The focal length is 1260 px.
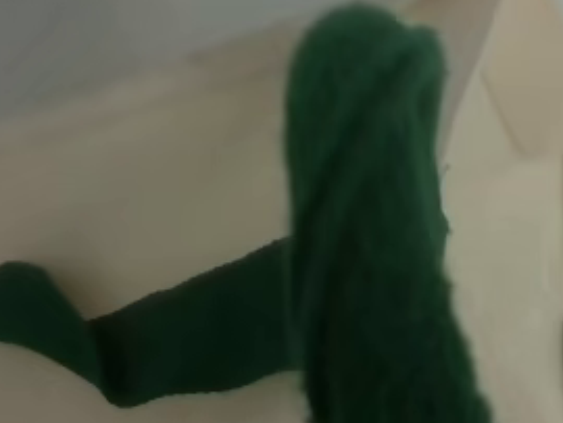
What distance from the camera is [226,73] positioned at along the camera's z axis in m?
0.451

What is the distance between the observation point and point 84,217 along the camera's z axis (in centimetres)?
45.0

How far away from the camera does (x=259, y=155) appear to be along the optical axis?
43.4cm

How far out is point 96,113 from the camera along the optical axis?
1.516 feet

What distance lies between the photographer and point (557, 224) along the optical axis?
445 mm

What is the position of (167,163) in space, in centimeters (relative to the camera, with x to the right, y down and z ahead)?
(-3.9, -1.7, 44.6)

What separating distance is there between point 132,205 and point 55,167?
35 mm

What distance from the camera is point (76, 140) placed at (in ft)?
1.517

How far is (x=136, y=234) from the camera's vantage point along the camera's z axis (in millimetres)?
441

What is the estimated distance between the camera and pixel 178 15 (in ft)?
1.640

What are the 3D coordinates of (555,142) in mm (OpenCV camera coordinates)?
(99, -25, 450)

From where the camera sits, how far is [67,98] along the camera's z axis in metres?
0.469

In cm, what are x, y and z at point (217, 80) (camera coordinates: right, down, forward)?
(-2.2, -4.6, 45.1)
